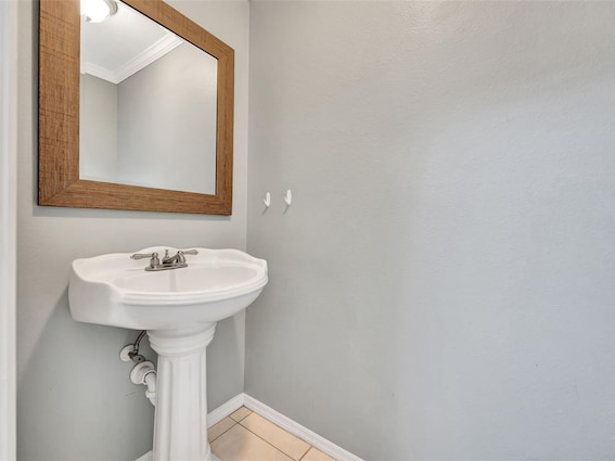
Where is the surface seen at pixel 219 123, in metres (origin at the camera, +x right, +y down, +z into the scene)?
(-0.41, -0.50, 1.21)

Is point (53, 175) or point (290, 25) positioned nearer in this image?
point (53, 175)

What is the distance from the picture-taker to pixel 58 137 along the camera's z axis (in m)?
0.79

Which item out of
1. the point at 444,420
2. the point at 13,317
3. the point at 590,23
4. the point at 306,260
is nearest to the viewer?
the point at 13,317

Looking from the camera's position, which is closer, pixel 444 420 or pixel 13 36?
pixel 13 36

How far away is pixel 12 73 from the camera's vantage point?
485 millimetres

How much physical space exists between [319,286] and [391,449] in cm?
66

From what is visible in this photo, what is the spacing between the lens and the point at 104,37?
899 millimetres

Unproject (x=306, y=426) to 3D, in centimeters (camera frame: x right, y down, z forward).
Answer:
(0, 90, 117)

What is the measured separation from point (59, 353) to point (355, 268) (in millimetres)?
1014

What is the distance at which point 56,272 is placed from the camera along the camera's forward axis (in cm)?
82

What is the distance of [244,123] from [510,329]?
1396 mm

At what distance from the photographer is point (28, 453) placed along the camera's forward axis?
78 cm

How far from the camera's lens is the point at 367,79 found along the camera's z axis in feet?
3.22

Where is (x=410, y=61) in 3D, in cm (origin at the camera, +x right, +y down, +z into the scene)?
(37, -60, 89)

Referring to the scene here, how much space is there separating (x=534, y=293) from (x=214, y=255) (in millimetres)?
1156

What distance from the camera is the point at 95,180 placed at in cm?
88

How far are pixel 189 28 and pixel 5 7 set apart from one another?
78cm

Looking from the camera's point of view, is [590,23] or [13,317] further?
[590,23]

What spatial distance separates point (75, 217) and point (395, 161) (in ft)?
3.56

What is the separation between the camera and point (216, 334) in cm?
126

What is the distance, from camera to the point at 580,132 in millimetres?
647

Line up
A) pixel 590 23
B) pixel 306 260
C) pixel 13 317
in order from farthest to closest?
pixel 306 260 > pixel 590 23 > pixel 13 317
